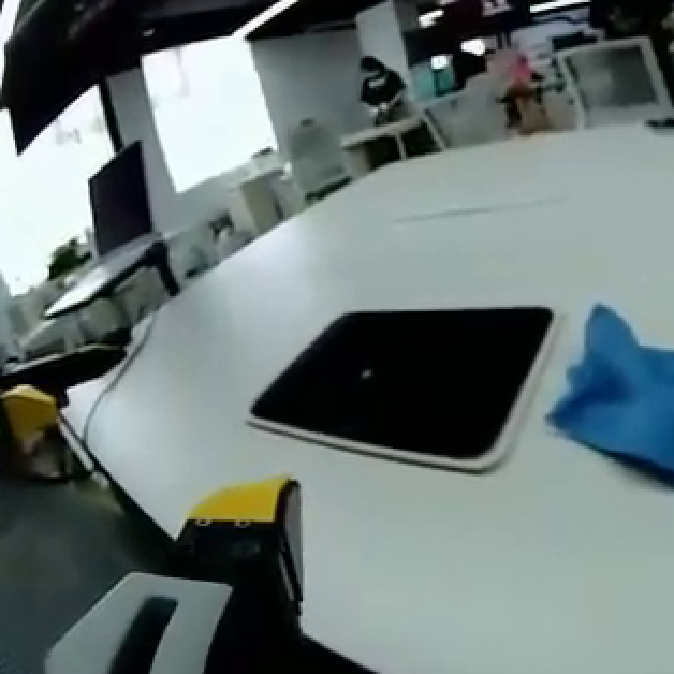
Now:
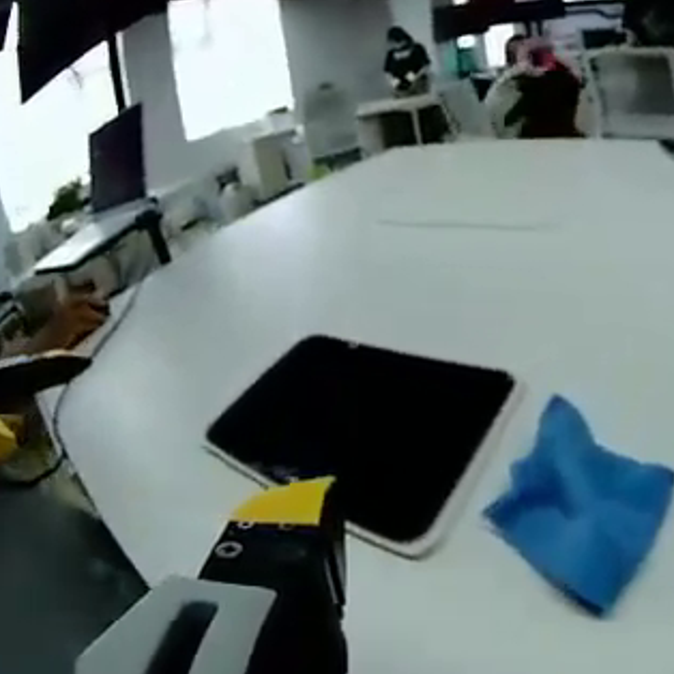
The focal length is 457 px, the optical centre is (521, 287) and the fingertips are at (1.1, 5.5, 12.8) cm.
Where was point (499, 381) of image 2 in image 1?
[538, 315]
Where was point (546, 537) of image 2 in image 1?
[611, 425]
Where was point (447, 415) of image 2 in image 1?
[493, 351]
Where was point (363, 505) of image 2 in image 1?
[424, 437]
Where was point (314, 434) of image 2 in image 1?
[362, 392]
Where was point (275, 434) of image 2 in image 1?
[322, 398]
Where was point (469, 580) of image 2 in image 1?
[539, 478]
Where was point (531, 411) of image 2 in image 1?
[574, 328]
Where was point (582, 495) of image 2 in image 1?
[639, 382]
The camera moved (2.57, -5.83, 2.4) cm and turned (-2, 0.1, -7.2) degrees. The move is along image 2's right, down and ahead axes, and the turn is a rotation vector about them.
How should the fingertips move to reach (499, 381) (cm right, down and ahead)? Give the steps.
In image 1: (538, 315)
Lens distortion: small
Corrected for the turn = (538, 315) rotated by (2, -0.1, 7.2) degrees = (535, 301)
Disparity in y = 301 − 381 = -80 px
Pixels from centre = 301 − 287 = 14 px
Depth = (focal length × move down − pixels from centre × move ahead) ÷ disparity = (457 × (-5.83) − 14 × 2.4) ÷ (-80) = (-2664.31 − 33.6) ÷ (-80) = -2697.91 ÷ (-80) = 33.7 cm
Right of the camera = (x − centre x) × depth ÷ focal length = (499 − 521) × 33.7 ÷ 457 = -1.6 cm
Down from the camera = (y − centre y) × depth ÷ focal length = (381 − 287) × 33.7 ÷ 457 = 6.9 cm
Offset = (right, down, depth) − fingertips = (-1.6, 6.9, 33.7) − (1.1, 5.5, 12.8) = (-2.7, 1.4, 20.9) cm
Between the fingers? no
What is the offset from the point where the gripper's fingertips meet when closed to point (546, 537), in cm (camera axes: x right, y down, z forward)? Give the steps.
In image 1: (611, 425)
Lens distortion: too large to triangulate
Estimated depth ≈ 21.1 cm
Right of the camera ≈ 1.3 cm
Down from the camera ≈ 13.0 cm
Offset = (right, down, depth) − fingertips = (1.3, 13.0, 21.1) − (1.1, 5.5, 12.8) = (0.2, 7.5, 8.3) cm
Between the fingers? no
